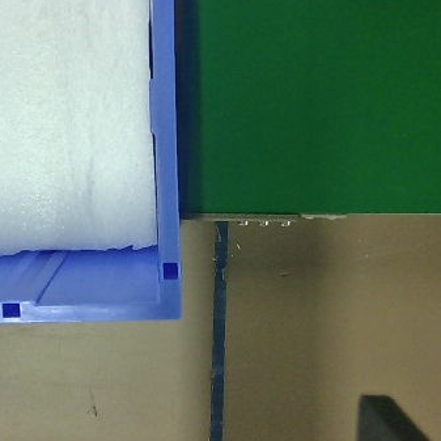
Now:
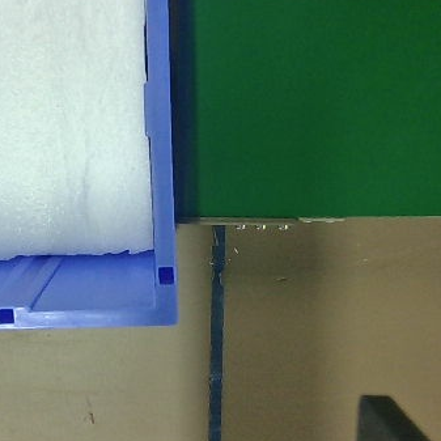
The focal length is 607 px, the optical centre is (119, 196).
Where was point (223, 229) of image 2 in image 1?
[225, 225]
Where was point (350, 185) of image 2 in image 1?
[352, 182]
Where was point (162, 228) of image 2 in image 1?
[167, 224]
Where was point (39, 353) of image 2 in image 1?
[43, 347]
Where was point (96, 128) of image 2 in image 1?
[100, 125]
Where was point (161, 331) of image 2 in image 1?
[164, 326]
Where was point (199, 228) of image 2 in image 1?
[202, 224]
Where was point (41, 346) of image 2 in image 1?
[45, 340]
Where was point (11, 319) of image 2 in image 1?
[17, 313]
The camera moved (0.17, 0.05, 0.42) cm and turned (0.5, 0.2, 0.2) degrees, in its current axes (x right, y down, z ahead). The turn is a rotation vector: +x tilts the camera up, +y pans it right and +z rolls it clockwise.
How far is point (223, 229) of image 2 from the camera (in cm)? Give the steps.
In image 1: (225, 225)
Lens distortion: small
With the camera's turn undone = (225, 225) rotated by (-0.5, -0.2, -0.2) degrees = (223, 230)
Shift in y = 230 - 229 = 1 px, too small to triangulate
Depth: about 47.9 cm
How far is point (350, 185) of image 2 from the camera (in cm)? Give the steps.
In image 1: (352, 182)
Lens distortion: small
With the camera's turn undone = (352, 182) rotated by (-0.5, -0.2, -0.2) degrees = (349, 187)
Shift in y = 187 - 185 = 2 px, too small to triangulate
Depth: about 40.0 cm
